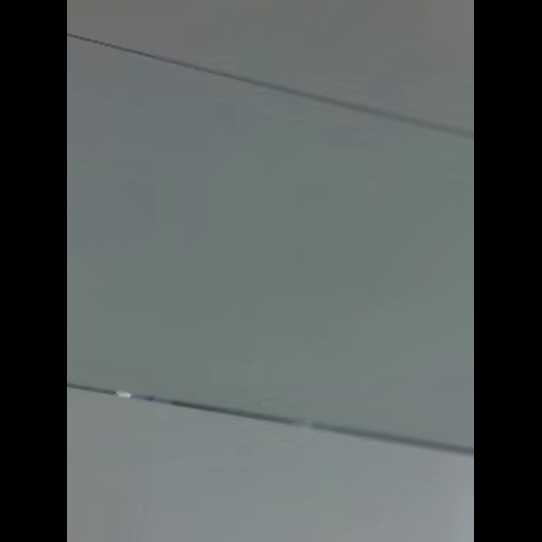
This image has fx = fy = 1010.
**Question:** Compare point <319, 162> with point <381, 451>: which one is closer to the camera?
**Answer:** point <319, 162>

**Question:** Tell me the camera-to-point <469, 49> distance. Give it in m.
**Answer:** 0.583

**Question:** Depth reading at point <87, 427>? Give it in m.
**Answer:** 0.893

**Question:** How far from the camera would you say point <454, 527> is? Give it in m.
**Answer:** 0.976

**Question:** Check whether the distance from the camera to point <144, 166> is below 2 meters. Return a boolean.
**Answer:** true

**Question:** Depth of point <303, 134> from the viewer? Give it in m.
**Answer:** 0.646

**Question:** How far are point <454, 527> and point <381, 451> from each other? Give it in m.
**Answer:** 0.095

